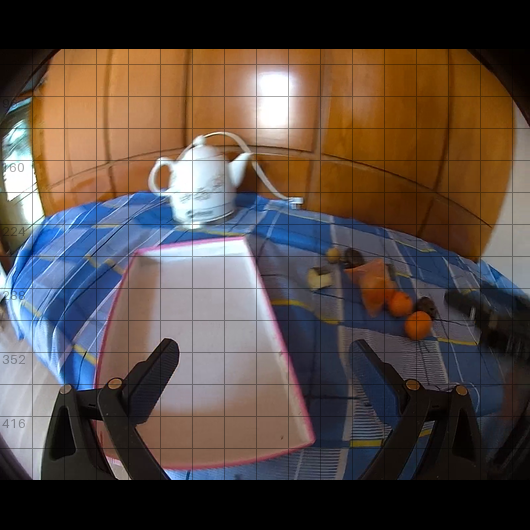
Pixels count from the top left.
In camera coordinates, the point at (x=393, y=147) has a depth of 37.4 centimetres.
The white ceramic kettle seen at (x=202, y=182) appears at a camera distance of 35.8 centimetres.
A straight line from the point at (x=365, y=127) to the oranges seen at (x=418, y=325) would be 48.3 centimetres long.
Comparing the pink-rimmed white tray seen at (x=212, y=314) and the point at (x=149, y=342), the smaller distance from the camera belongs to the point at (x=149, y=342).
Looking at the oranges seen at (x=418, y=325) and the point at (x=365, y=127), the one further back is the point at (x=365, y=127).
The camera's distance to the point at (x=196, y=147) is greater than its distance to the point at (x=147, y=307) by 11.4 centimetres.
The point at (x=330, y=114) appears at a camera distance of 36.7 centimetres.
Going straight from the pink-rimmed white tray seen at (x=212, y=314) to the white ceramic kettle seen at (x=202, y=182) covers 27.1 centimetres.
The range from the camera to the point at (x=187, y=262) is 31.4 centimetres.
